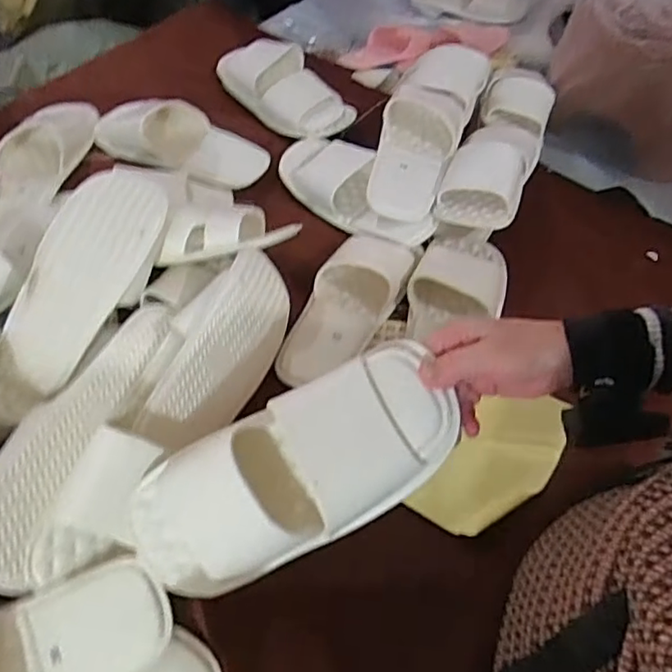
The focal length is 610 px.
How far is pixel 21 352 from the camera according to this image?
0.593 m

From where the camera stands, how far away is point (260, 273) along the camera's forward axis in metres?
0.625

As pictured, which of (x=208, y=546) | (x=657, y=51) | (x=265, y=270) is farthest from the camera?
(x=657, y=51)

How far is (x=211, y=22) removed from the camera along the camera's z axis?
0.961 m

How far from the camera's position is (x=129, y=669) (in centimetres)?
48.7

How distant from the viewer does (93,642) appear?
490mm

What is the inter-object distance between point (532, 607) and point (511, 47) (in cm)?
99.2

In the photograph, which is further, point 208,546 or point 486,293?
point 486,293

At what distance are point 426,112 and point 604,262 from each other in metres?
0.282

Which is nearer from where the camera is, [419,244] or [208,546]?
[208,546]

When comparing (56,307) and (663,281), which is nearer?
(56,307)

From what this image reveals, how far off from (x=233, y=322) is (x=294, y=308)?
132 mm

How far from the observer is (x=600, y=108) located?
878 mm

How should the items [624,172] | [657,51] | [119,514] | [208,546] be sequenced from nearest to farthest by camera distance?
[208,546] < [119,514] < [657,51] < [624,172]

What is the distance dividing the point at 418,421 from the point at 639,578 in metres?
0.199

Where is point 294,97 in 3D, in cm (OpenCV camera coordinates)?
(-5.9, -33.8, 82.8)

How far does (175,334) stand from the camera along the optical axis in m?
0.585

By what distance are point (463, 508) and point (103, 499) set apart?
0.999ft

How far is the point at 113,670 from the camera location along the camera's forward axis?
0.487 metres

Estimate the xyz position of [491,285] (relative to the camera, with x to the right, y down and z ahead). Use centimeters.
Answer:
(17.0, -5.7, 66.1)

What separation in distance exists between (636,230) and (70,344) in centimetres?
67.1

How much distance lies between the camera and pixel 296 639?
513 millimetres

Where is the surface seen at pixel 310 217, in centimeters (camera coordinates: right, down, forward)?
(-3.2, -14.9, 75.1)
